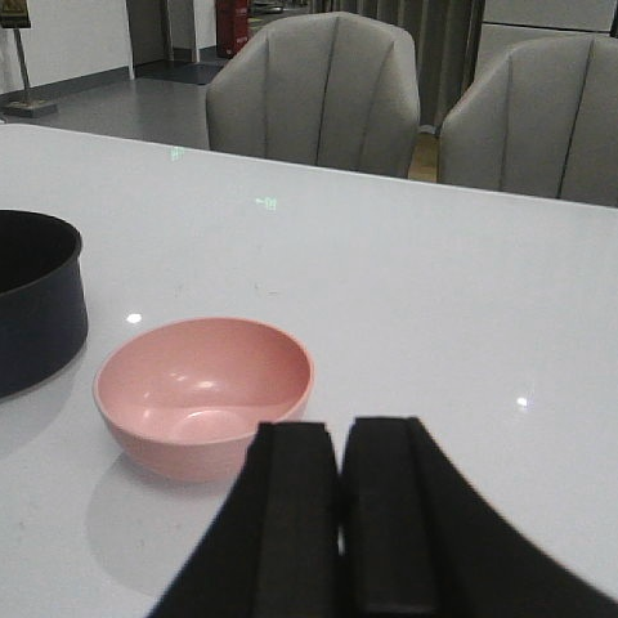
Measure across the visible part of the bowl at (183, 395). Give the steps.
Real span ≈ 13.0 cm
Edge pixels: (127, 454), (272, 327)
Apparent span = √((272 - 127)² + (454 - 327)²) = 193 px
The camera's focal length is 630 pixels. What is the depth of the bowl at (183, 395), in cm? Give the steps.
Distance from the camera = focal length × real span / apparent span = 630 × 13.0 / 193 = 42.4 cm
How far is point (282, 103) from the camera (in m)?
1.38
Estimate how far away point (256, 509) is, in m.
0.09
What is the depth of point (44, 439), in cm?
42.5
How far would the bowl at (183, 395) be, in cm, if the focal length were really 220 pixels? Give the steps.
Distance from the camera = focal length × real span / apparent span = 220 × 13.0 / 193 = 14.8 cm
